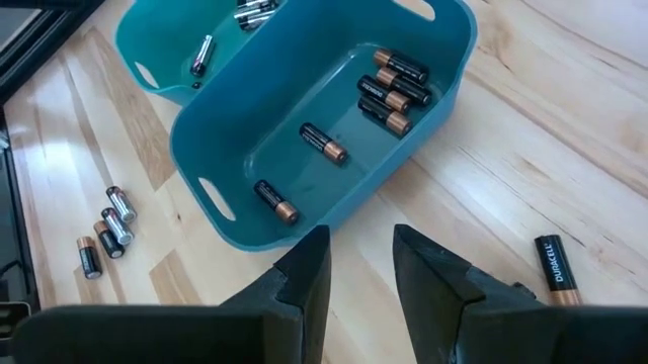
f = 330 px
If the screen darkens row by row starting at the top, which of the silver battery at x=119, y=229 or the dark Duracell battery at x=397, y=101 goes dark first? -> the dark Duracell battery
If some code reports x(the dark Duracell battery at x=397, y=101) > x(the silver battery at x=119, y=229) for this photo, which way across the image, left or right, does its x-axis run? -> right
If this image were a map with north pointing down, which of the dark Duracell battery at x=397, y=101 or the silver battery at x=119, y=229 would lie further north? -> the silver battery
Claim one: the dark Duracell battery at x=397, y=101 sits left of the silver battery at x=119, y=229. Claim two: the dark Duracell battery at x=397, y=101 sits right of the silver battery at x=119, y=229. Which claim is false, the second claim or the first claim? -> the first claim
